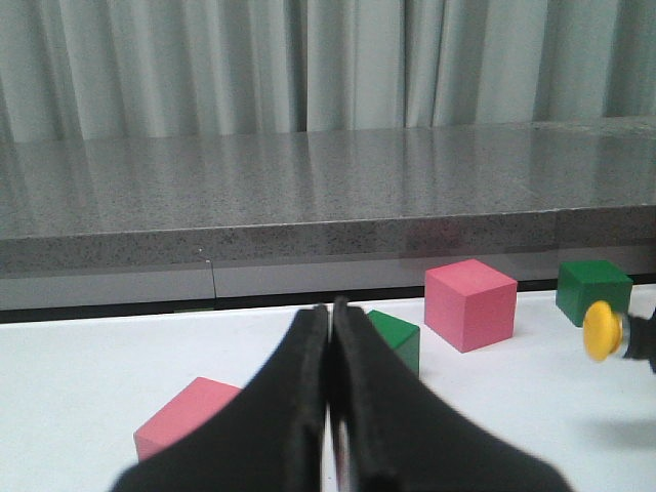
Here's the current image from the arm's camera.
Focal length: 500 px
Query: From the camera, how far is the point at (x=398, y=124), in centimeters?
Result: About 113.3 cm
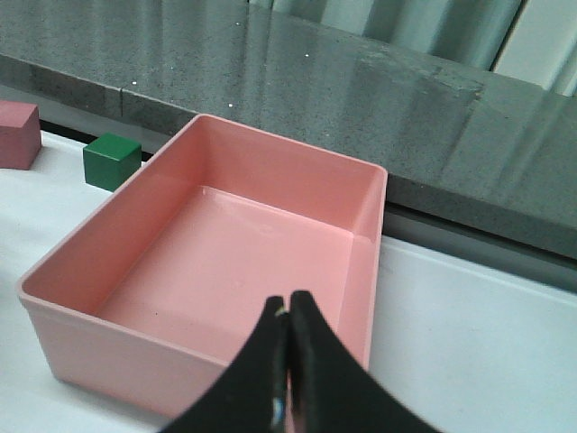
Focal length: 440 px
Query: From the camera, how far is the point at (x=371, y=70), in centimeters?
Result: About 86.4 cm
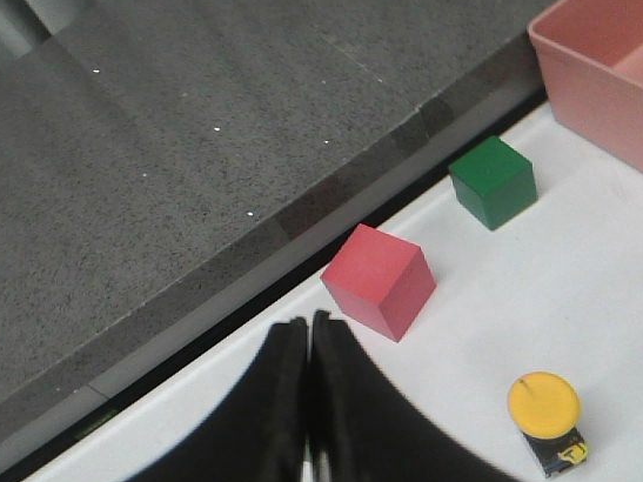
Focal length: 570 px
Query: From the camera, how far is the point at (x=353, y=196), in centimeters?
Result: About 50.5 cm
